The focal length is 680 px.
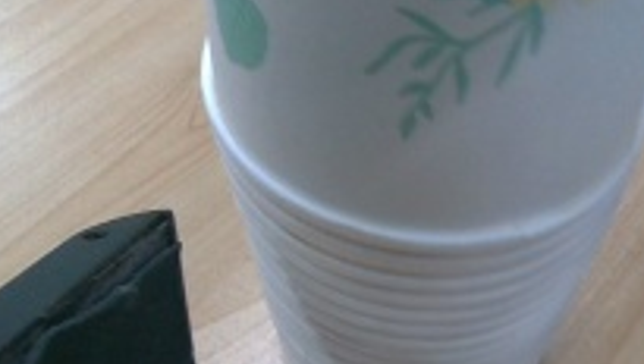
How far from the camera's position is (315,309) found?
0.400 ft

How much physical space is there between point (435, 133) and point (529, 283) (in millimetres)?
40

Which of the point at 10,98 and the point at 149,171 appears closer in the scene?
the point at 149,171

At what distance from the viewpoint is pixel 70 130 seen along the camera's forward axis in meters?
0.24

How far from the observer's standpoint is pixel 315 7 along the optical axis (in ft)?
0.24

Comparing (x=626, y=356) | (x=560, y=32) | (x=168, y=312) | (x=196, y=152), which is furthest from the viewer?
(x=196, y=152)

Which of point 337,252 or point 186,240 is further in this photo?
point 186,240

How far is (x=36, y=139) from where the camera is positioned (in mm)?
242

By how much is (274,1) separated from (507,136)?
30 mm

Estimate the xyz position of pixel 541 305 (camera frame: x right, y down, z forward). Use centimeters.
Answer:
(3.9, 2.2, 11.6)

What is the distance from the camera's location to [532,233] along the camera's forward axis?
0.302ft

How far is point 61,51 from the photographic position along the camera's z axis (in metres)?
0.27

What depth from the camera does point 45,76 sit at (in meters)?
0.26

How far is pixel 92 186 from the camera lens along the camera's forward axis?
0.23 meters

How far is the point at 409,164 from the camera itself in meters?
0.08

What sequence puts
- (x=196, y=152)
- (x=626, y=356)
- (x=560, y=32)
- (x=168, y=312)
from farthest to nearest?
(x=196, y=152) → (x=626, y=356) → (x=168, y=312) → (x=560, y=32)

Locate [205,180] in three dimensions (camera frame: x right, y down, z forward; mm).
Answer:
(-35, 0, 226)

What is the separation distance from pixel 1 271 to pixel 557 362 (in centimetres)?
15.9

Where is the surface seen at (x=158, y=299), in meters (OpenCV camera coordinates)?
(-0.019, 0.015, 0.088)

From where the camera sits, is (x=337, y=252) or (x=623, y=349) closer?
(x=337, y=252)

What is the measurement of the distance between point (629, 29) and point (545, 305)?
0.193 ft

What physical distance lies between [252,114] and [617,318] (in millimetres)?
139
